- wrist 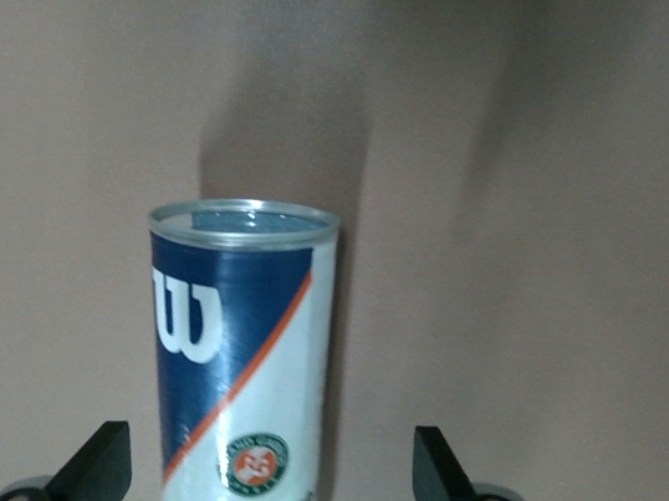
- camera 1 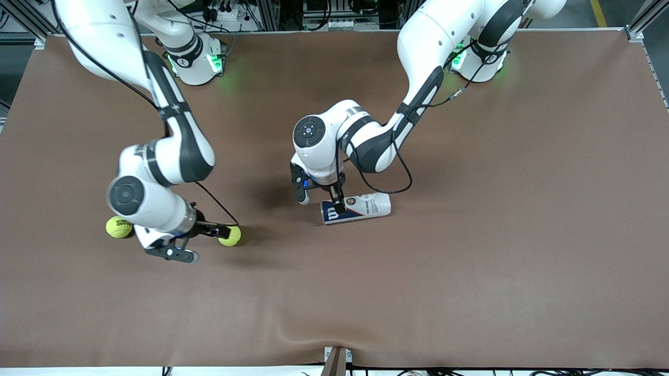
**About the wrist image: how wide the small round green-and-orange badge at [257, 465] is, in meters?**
0.024 m

